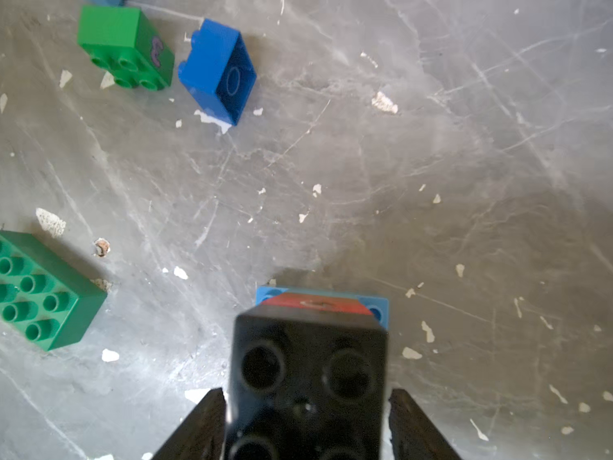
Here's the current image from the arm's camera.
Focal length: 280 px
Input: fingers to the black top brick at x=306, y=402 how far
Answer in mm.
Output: 24 mm.
